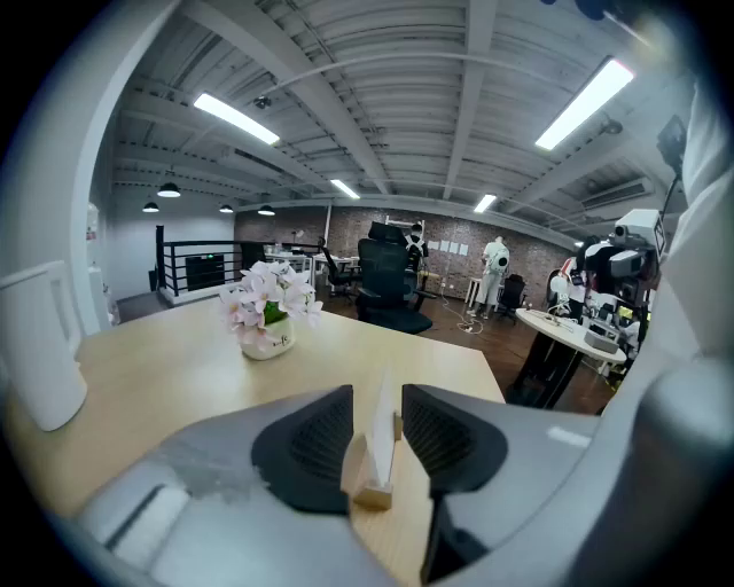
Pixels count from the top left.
Estimate the distance from the camera to pixel (251, 178). 3.55m
Estimate the distance from the camera to pixel (481, 338). 2.29m
Estimate the distance from the camera to pixel (400, 327). 1.16m
Estimate the distance from the camera to pixel (303, 312). 0.32m
